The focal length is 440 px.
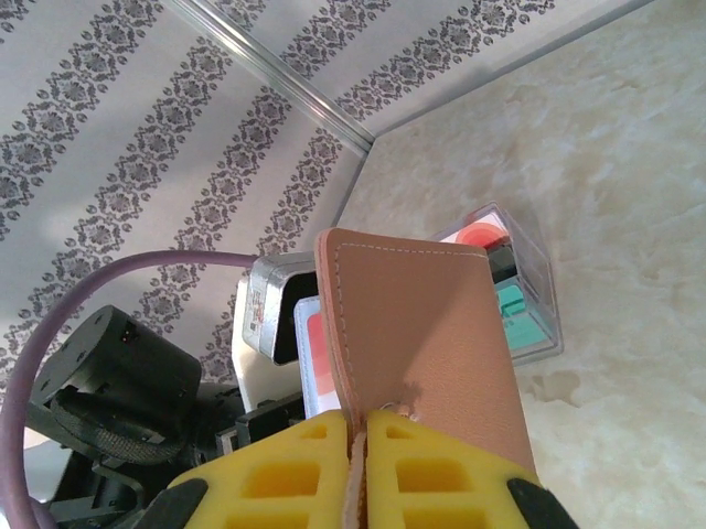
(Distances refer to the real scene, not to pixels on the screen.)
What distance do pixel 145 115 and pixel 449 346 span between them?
2.491 ft

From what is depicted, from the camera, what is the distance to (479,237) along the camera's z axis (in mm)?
391

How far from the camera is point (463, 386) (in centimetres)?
12.0

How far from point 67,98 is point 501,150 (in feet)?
2.12

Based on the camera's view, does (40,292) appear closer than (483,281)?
No

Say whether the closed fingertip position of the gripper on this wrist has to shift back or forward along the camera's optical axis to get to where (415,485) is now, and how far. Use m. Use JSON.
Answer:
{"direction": "back", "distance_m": 0.021}

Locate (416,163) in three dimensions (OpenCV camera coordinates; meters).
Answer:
(0.102, -0.170, 0.699)

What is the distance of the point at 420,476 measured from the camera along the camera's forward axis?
0.07m

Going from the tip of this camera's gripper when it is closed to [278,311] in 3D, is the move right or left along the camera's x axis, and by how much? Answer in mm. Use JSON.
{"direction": "left", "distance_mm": 30}

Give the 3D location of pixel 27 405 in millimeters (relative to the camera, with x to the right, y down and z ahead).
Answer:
(-116, 48, 153)

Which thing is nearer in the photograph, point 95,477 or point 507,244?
point 95,477

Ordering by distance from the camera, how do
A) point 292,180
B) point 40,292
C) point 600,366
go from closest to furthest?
1. point 600,366
2. point 40,292
3. point 292,180

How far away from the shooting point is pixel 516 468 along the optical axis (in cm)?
6.6

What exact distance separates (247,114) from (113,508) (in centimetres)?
72.1

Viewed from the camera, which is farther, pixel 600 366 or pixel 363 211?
pixel 363 211

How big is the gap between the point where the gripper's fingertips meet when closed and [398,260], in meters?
0.04

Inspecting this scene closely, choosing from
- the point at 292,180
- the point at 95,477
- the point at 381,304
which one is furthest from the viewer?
the point at 292,180

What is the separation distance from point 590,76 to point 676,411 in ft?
1.21

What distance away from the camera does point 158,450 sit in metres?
0.22

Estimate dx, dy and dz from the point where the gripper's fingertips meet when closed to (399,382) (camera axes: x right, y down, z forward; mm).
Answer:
(10, -8, 10)

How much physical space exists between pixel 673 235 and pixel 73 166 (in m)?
0.76

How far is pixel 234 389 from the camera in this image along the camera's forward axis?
25.0 cm

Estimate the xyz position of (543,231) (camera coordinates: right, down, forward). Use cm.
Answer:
(18.6, -3.6, 42.3)

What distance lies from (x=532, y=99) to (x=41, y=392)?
56.9 cm

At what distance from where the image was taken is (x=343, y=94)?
2.758 feet

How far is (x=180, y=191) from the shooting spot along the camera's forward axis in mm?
745

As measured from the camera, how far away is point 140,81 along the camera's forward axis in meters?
0.72
